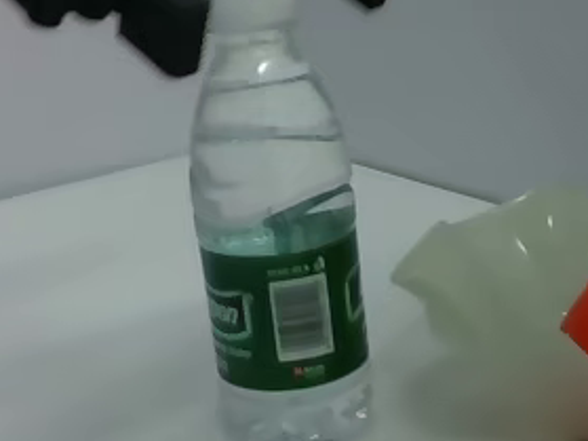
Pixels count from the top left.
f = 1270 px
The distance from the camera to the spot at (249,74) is 443 mm.
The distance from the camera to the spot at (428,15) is 756 mm.
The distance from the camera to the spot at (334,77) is 864 mm.
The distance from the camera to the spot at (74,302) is 670 mm.
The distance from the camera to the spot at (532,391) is 440 mm.
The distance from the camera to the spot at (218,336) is 477 mm.
